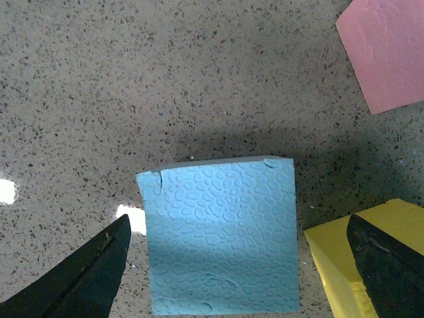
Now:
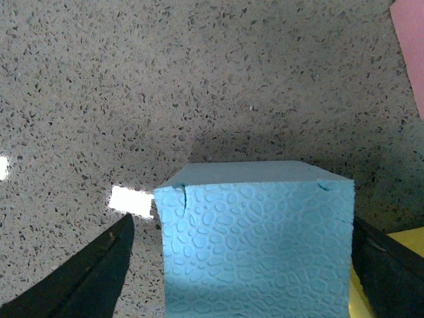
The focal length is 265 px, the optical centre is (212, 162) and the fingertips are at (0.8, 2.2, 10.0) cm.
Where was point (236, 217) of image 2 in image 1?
[201, 192]
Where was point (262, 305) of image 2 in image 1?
[227, 265]
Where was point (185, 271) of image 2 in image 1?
[163, 239]
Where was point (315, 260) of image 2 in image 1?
[267, 225]
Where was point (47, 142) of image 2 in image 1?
[53, 150]
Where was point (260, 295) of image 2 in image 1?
[225, 257]
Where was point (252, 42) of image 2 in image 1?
[223, 57]
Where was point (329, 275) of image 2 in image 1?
[280, 238]
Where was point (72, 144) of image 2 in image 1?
[74, 152]
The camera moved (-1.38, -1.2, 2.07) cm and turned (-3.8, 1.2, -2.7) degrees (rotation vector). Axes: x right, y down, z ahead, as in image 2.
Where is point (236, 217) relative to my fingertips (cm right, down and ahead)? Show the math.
In image 1: (201, 192)
Lens distortion: small
With the camera's turn undone = (201, 192) rotated by (3.8, -1.2, 2.7) degrees = (195, 174)
Disparity in y = 174 - 217 = -43 px
Pixels from centre = 174 - 162 = 12 px
Depth = (focal length * move down - pixels from centre * move ahead) / disparity = (265 * (-1.2) - 12 * 2.07) / (-43) = (-318 - 24.84) / (-43) = -342.84 / (-43) = 8.0 cm
Right of the camera = (x - centre x) * depth / focal length = (236 - 212) * 8.0 / 265 = 0.7 cm
Down from the camera = (y - centre y) * depth / focal length = (217 - 162) * 8.0 / 265 = 1.7 cm
Offset = (right, down, depth) - fingertips = (0.7, 1.7, 8.0) - (0.8, 2.2, 10.0) = (-0.1, -0.5, -2.0) cm
Between the fingers? maybe
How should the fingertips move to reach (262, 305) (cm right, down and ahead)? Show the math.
In image 1: (227, 265)
Lens distortion: small
With the camera's turn undone = (227, 265) rotated by (3.8, -1.2, 2.7) degrees = (217, 246)
Disparity in y = 246 - 305 = -59 px
Pixels from centre = 246 - 162 = 84 px
Depth = (focal length * move down - pixels from centre * move ahead) / disparity = (265 * (-1.2) - 84 * 2.07) / (-59) = (-318 - 173.88) / (-59) = -491.88 / (-59) = 8.3 cm
Right of the camera = (x - centre x) * depth / focal length = (262 - 212) * 8.3 / 265 = 1.6 cm
Down from the camera = (y - centre y) * depth / focal length = (305 - 162) * 8.3 / 265 = 4.5 cm
Offset = (right, down, depth) - fingertips = (1.6, 4.5, 8.3) - (0.8, 2.2, 10.0) = (0.8, 2.3, -1.7) cm
Between the fingers? maybe
